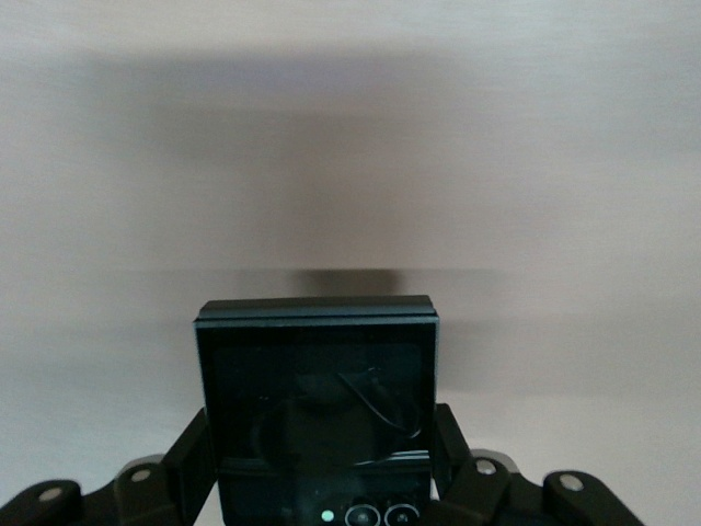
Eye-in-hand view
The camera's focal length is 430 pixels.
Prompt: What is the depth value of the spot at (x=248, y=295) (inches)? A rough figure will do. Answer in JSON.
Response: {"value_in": 7}

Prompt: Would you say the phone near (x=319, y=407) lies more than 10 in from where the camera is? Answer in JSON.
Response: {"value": false}

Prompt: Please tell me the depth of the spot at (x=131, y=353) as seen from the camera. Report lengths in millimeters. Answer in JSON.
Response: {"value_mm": 187}

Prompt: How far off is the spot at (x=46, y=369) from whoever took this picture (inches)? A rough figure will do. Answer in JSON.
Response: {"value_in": 8}

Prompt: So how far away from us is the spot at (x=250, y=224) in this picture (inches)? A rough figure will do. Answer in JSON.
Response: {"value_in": 6}

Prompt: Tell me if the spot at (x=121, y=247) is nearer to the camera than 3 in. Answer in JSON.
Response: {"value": false}

